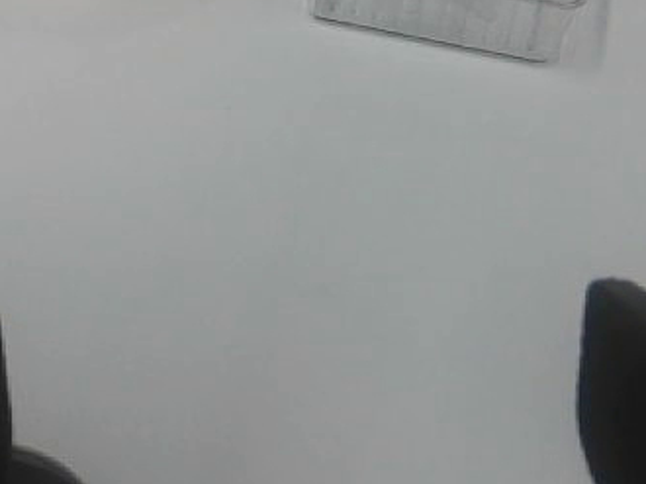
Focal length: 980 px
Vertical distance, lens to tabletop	34.4 centimetres
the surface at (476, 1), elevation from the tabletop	2.9 centimetres
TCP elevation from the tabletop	23.1 centimetres
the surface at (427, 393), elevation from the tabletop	0.0 centimetres
